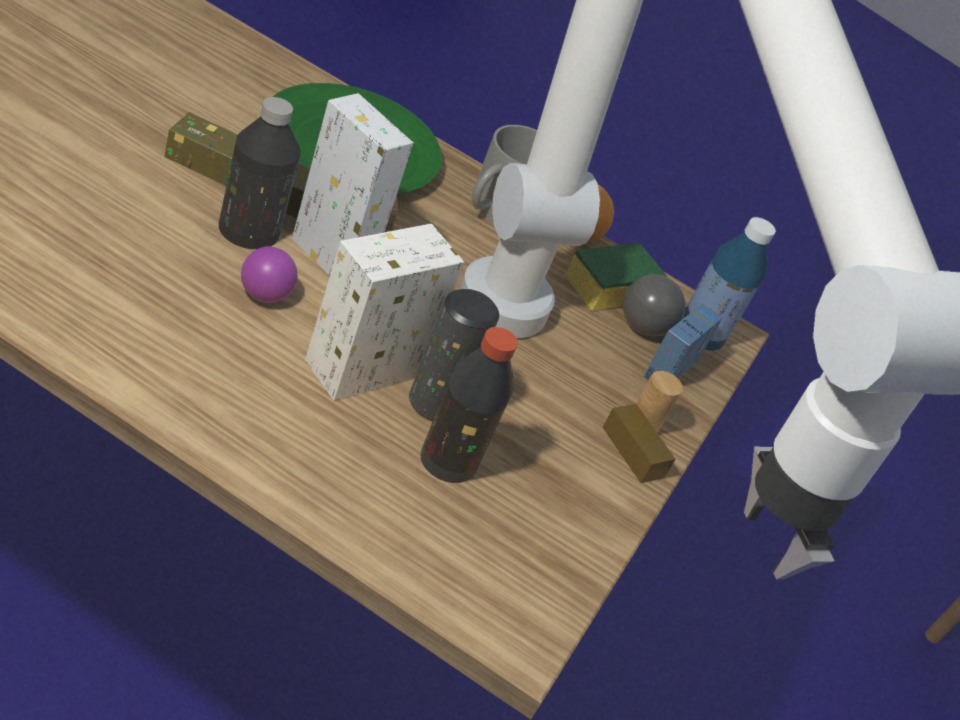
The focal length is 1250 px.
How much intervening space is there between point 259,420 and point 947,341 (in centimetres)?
63.3

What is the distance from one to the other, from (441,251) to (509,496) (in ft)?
0.79

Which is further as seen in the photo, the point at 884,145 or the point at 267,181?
the point at 267,181

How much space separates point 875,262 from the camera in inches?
30.73

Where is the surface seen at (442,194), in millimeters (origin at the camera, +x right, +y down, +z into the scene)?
(-45, -199, 1500)

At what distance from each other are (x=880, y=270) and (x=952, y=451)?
2148 mm

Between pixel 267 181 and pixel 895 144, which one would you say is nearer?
pixel 267 181

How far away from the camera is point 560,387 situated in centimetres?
131.4

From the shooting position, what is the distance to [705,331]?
134.1cm

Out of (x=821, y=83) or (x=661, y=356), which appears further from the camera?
(x=661, y=356)

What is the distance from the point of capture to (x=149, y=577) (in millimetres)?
1888

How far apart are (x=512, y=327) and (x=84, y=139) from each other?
513mm

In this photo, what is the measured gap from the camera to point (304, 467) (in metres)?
1.13

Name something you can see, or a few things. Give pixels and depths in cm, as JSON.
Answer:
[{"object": "ball", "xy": [653, 305], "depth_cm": 137.4}, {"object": "bottle", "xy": [471, 409], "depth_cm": 110.4}]

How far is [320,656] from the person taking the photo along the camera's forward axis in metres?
1.88

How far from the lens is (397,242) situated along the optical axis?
1148 mm

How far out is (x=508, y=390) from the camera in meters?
1.10

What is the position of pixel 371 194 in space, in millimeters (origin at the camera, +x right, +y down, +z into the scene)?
(-108, -164, 1238)
